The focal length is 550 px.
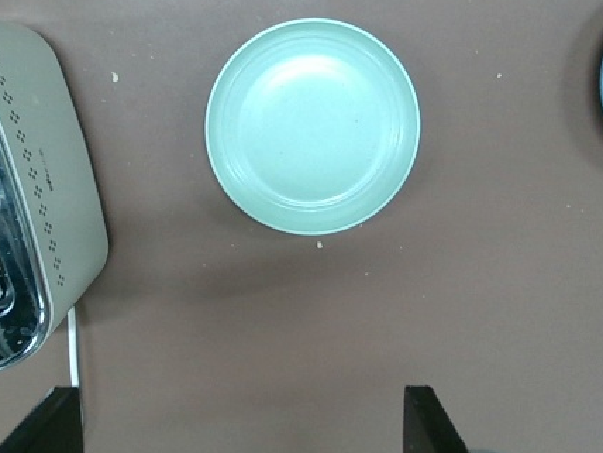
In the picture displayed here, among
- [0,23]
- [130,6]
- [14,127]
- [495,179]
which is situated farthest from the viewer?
[495,179]

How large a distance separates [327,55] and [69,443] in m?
0.422

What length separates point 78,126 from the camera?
486mm

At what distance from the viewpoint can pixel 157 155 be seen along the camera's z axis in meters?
0.515

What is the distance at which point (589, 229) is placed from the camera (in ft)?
1.885

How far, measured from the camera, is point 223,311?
0.562 meters

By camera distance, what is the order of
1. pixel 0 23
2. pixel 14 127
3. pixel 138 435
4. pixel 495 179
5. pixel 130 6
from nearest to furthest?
pixel 14 127
pixel 0 23
pixel 130 6
pixel 495 179
pixel 138 435

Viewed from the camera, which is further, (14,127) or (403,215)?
(403,215)

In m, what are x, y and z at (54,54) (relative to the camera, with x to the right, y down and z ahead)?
(-0.228, -0.158, 0.482)

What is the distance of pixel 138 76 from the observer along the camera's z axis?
0.495 m

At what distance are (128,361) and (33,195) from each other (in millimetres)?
261

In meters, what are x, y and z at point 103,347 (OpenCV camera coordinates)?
(-0.204, 0.124, 0.561)

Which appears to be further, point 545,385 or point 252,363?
point 545,385

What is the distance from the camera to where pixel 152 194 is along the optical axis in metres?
0.524

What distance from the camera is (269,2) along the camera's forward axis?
0.488 m

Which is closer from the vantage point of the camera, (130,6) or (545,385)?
(130,6)

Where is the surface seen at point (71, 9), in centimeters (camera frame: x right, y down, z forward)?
(-20.9, -19.7, 47.4)

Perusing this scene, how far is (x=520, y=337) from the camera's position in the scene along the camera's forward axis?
1.968ft

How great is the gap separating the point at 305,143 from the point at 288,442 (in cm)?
32.6

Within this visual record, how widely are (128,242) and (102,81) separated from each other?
6.16 inches

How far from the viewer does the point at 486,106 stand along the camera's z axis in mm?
532

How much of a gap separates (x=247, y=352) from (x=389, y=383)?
0.157 metres

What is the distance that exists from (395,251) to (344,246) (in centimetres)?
5.3
